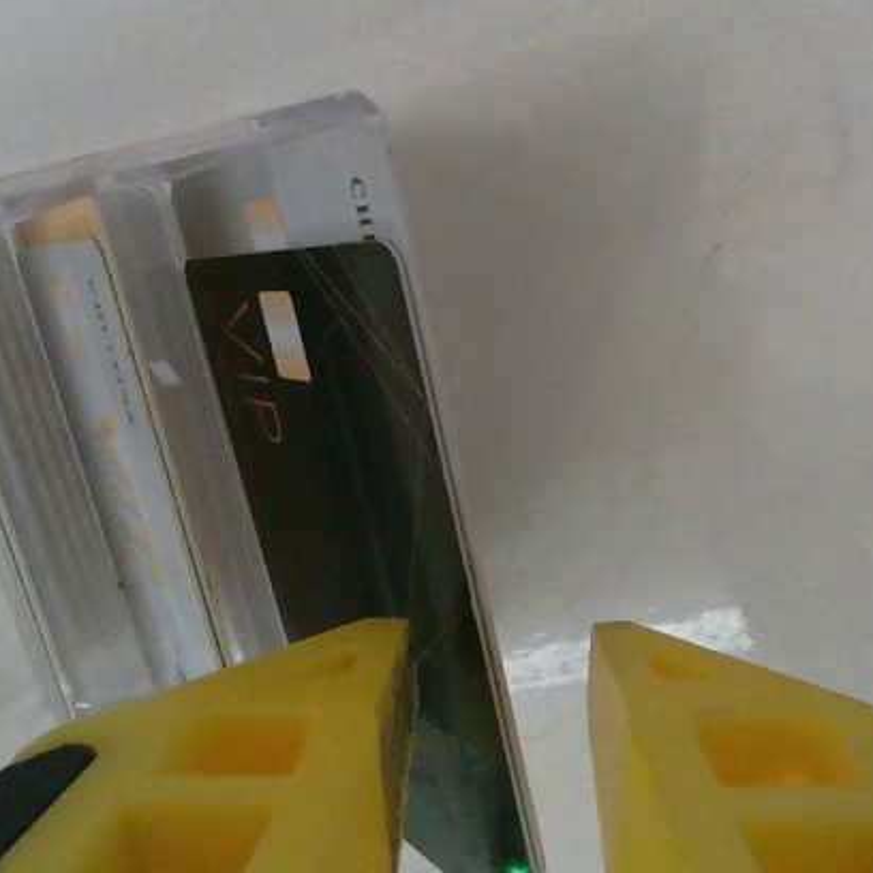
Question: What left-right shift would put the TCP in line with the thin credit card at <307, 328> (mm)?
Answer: 22 millimetres left, approximately.

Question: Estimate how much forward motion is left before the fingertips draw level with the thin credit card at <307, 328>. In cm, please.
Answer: Roughly 1.7 centimetres.

